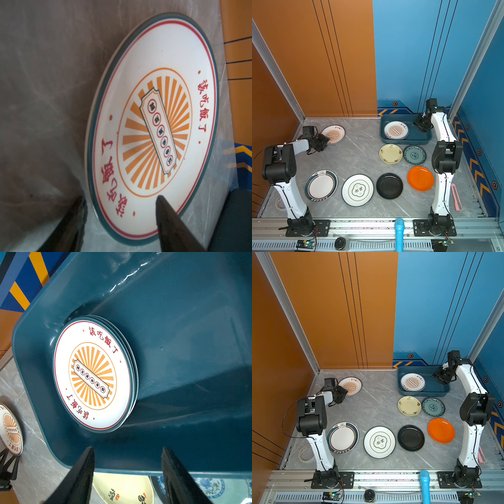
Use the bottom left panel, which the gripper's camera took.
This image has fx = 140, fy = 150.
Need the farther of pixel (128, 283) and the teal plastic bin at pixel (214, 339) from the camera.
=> pixel (128, 283)
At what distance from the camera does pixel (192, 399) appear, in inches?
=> approx. 7.5 in
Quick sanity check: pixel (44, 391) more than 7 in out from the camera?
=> yes
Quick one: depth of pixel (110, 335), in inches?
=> approx. 7.7 in
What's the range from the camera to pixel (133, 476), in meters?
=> approx. 0.278 m
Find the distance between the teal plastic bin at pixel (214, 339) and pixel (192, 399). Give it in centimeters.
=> approx. 7.6 cm
